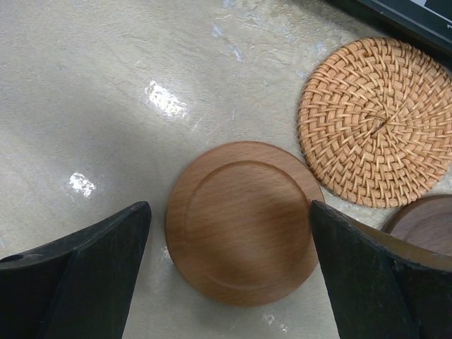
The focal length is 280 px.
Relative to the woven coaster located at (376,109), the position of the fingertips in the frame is lower.
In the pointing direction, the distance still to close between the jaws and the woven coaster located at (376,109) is 4.7 cm.
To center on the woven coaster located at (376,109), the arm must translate right.
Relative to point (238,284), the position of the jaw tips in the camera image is higher.
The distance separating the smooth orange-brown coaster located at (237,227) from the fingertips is 1.3 cm.
